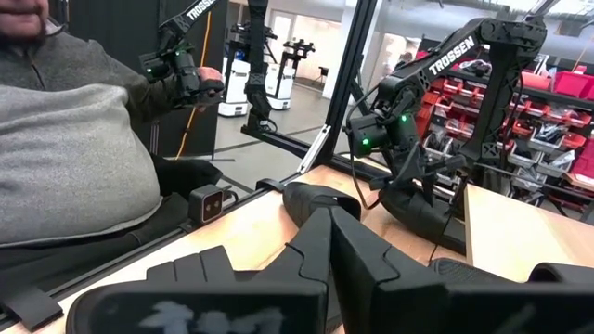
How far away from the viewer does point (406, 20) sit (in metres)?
4.353

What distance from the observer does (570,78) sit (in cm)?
166.4

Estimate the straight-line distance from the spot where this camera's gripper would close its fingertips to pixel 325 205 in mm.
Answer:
367

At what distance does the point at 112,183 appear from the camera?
58.2 centimetres

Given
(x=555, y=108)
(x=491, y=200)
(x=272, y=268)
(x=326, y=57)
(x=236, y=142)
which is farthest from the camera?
(x=326, y=57)

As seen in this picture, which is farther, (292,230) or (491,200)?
(292,230)

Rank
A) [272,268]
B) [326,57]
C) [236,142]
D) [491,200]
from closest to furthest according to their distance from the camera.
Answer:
1. [272,268]
2. [491,200]
3. [236,142]
4. [326,57]

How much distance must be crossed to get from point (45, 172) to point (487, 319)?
0.652m

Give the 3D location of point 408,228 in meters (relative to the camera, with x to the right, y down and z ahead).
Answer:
(0.203, 0.112, 0.553)

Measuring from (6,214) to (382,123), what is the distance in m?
0.647

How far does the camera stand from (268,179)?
2.027 feet

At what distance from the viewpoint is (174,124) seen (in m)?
2.167

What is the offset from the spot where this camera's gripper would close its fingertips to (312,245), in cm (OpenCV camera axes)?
(-0.7, 0.0, -3.6)

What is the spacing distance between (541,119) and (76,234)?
88.26 inches

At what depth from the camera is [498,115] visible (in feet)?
1.959

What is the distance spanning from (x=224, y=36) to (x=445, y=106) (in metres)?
1.663

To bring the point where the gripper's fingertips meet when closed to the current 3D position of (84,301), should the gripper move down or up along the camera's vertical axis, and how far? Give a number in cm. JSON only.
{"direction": "down", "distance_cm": 10.3}

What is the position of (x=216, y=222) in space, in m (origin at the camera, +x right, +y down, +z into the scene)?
(-0.125, 0.082, 0.458)

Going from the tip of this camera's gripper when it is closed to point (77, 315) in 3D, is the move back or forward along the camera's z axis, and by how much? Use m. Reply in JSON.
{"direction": "forward", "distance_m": 0.153}

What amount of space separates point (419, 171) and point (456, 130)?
176.1 centimetres

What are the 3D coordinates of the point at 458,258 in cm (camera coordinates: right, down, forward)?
(27.5, 15.5, 51.4)

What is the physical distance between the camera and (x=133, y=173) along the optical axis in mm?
627

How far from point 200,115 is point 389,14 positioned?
11.631ft

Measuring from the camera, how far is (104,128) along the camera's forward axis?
59.3 cm

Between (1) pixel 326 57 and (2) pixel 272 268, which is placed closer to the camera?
(2) pixel 272 268

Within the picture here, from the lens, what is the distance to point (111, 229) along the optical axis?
0.586 meters

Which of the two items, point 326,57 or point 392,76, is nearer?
point 392,76
